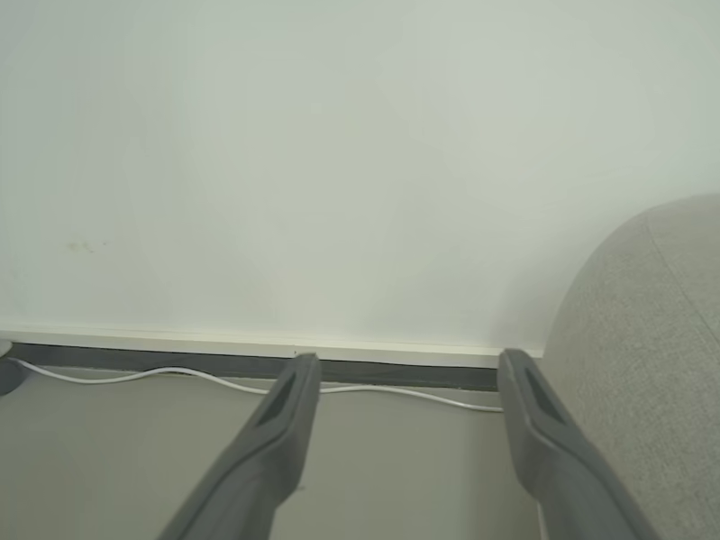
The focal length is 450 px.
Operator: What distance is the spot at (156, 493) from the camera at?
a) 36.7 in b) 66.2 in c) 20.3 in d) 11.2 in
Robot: c
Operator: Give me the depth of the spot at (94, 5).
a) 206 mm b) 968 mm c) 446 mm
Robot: c
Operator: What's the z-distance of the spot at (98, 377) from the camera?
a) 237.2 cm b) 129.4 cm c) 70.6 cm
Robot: c
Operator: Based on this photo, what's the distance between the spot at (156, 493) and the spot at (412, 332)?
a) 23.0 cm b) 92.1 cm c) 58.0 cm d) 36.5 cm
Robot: d
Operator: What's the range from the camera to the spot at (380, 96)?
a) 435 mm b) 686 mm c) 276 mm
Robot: a
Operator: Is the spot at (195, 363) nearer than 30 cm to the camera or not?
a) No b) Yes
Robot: a
